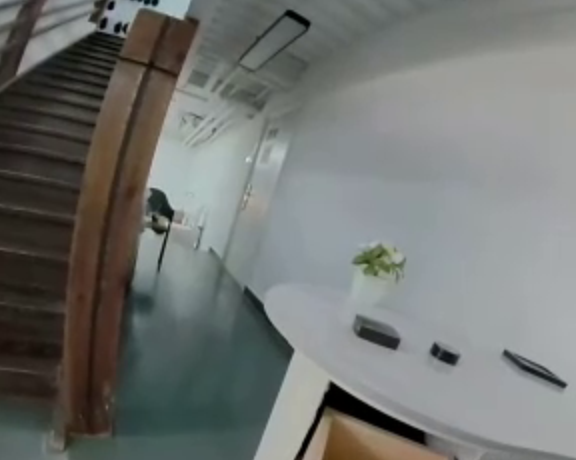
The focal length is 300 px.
Input: Estimate depth: point 551,125. (Unit: cm) Number only.
Output: 102
Input: please estimate depth for point 61,115
(Unit: cm) Number only.
Output: 203
Input: Camera distance of point 295,163? (Unit: cm) Number only.
Output: 299
Input: Compared with point 19,323, is point 237,215 farther from the camera? True or false?
Output: True
